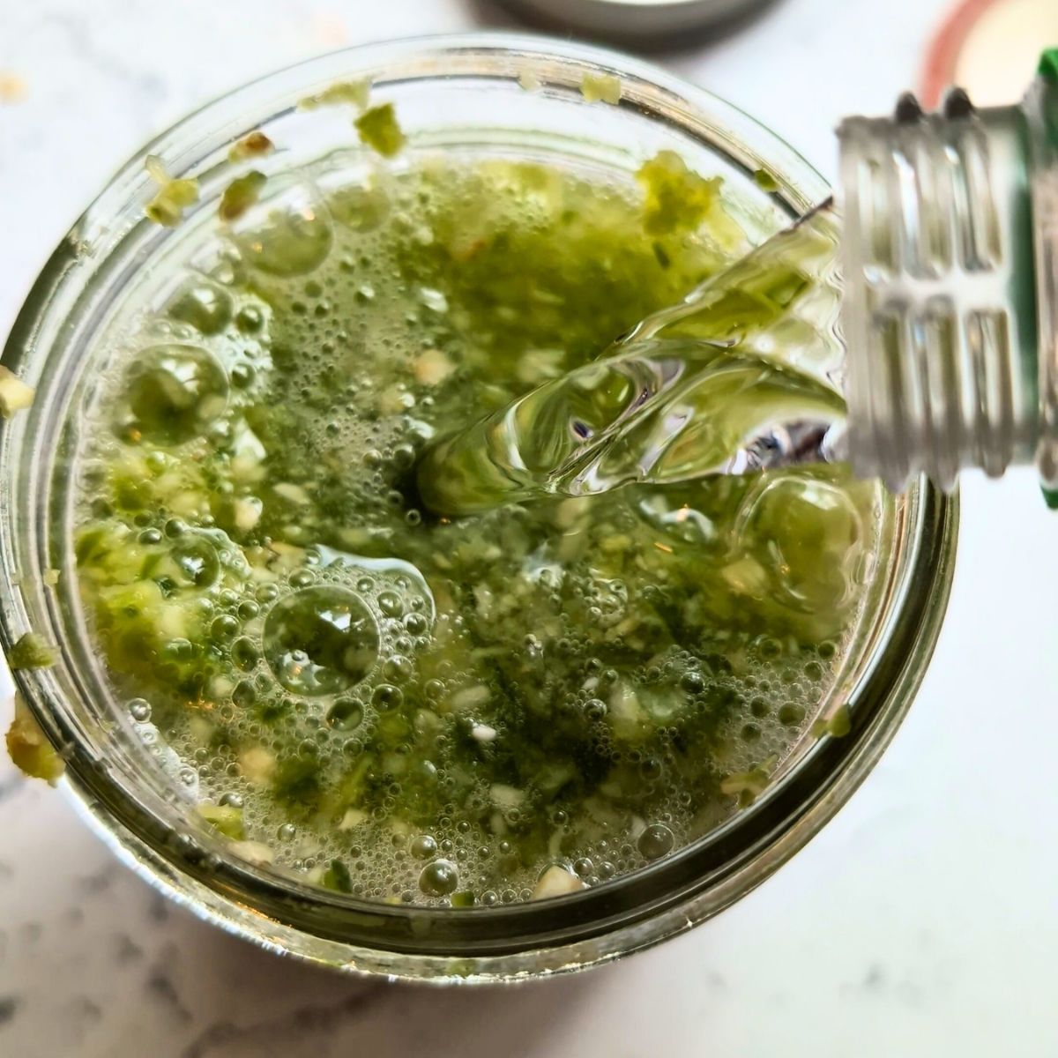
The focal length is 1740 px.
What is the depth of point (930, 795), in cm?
17.7
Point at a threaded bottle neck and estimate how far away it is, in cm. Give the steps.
Position in the image: (940, 291)
Endpoints: (946, 100), (946, 488)
Size in pixels = 488 − 100 = 388 px
Physical size ≈ 2.6 cm
Distance from the camera = focal length × physical size / size in pixels = 1740 × 2.6 / 388 = 11.7 cm
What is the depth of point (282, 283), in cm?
16.3
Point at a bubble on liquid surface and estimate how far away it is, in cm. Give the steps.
Position in the image: (321, 640)
Endpoints: (264, 656), (376, 625)
Size in pixels = √((376 − 264)² + (656 − 625)²) = 116 px
Physical size ≈ 1.0 cm
Distance from the camera = focal length × physical size / size in pixels = 1740 × 1.0 / 116 = 15.0 cm
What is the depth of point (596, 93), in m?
0.166
